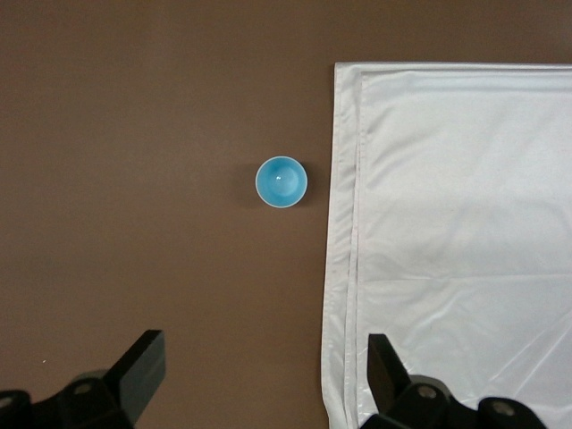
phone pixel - not in view
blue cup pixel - 281,181
